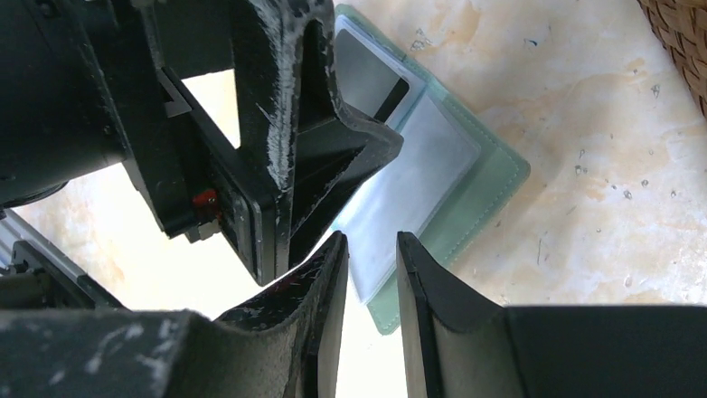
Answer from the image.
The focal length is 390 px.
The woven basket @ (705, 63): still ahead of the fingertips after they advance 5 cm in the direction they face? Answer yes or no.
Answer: no
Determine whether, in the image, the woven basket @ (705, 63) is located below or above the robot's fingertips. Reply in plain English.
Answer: In the image, the woven basket @ (705, 63) is above the robot's fingertips.
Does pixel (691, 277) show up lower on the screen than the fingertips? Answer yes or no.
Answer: Yes.
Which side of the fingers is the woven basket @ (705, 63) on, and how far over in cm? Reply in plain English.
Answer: Should be 10.2 cm to the right.
